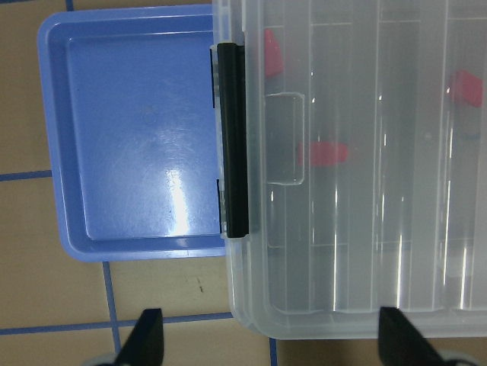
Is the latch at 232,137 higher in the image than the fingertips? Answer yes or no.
yes
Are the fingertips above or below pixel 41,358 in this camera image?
above
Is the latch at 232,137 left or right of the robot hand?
left
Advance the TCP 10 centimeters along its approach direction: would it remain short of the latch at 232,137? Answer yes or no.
yes
